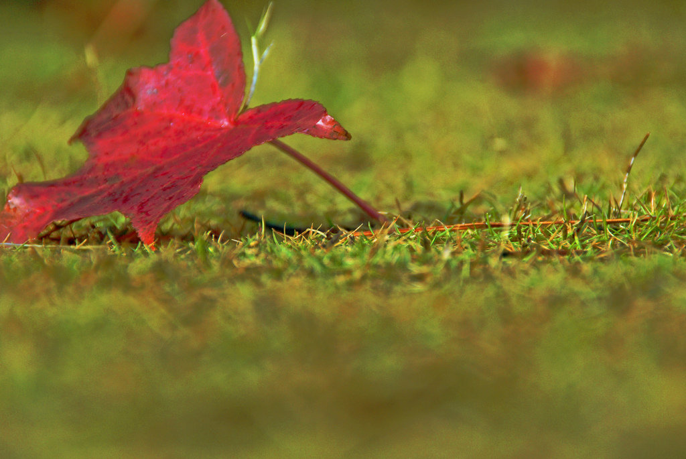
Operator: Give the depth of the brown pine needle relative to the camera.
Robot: 13.8 inches
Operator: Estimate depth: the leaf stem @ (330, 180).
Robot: 13.9 inches
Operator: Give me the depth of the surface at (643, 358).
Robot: 10.7 inches
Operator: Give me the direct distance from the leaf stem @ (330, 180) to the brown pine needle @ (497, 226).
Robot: 2.4 inches
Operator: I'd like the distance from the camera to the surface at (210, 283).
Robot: 12.2 inches
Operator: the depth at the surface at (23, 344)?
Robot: 11.1 inches
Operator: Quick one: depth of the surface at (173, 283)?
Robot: 12.2 inches
